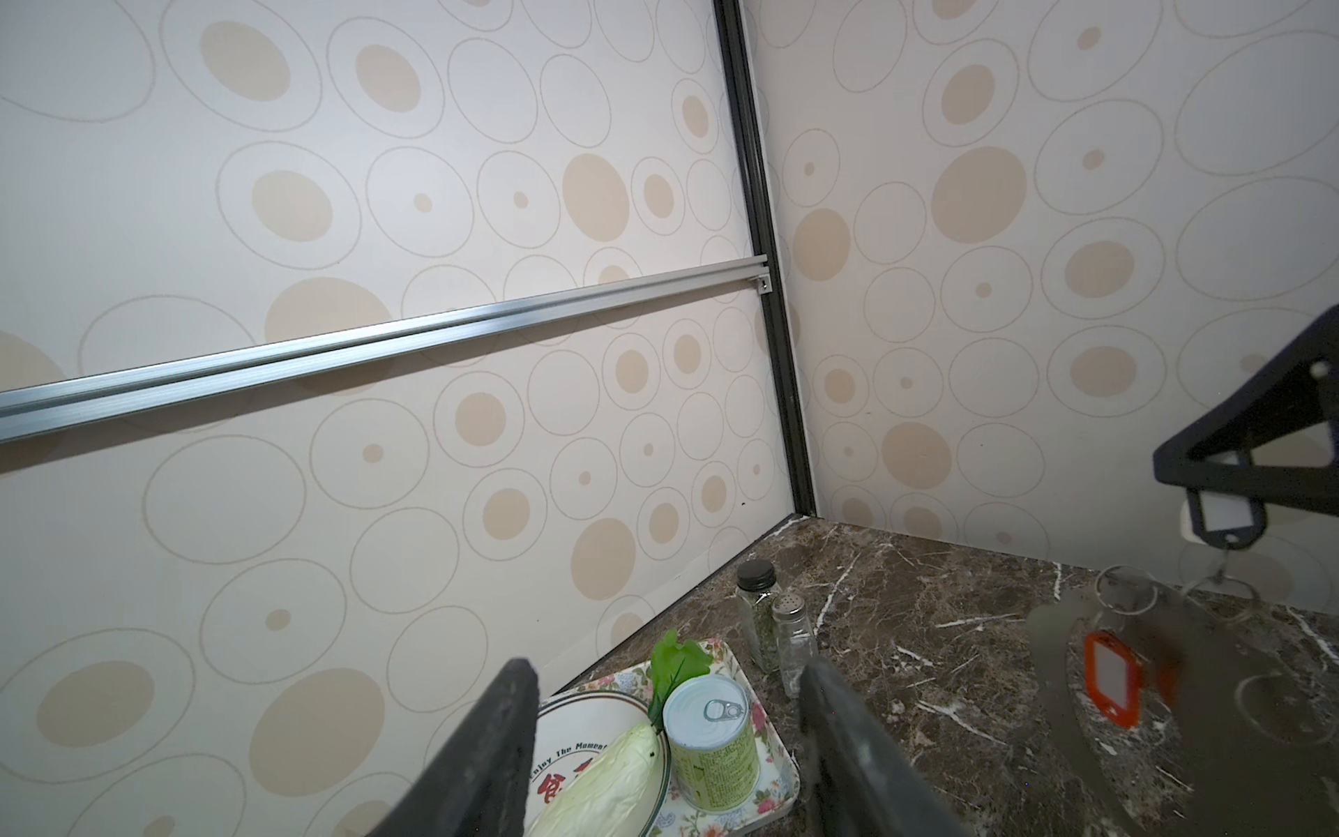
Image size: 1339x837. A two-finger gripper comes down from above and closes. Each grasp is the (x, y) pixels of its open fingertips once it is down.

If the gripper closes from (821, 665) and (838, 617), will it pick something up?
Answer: No

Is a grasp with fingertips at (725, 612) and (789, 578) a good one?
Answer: Yes

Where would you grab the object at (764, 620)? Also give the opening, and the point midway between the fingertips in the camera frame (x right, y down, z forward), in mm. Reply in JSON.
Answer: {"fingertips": [[734, 612], [821, 614]], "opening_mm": 90, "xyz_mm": [117, 189, 485]}

